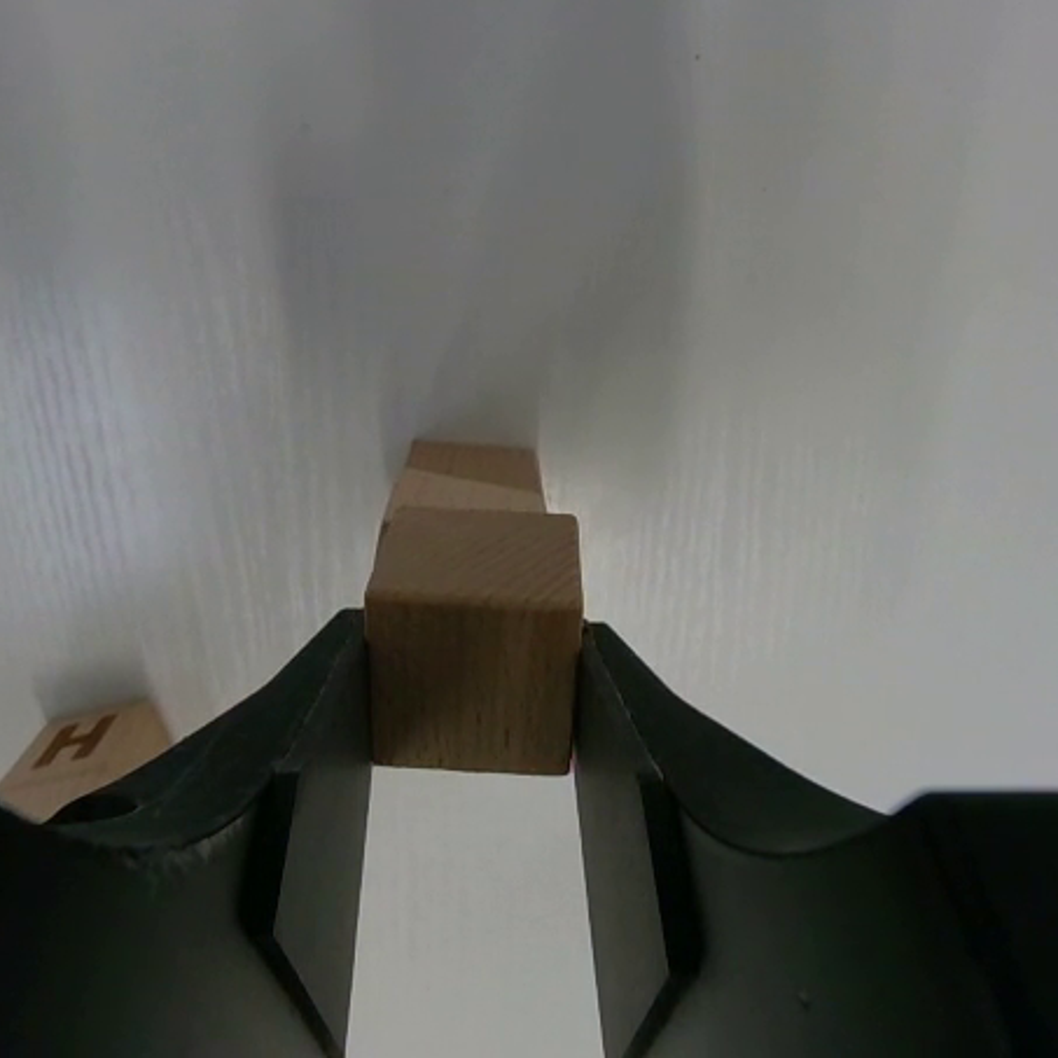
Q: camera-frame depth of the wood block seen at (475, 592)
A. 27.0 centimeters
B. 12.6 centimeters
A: B
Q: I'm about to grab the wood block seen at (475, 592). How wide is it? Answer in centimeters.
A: 2.9 centimeters.
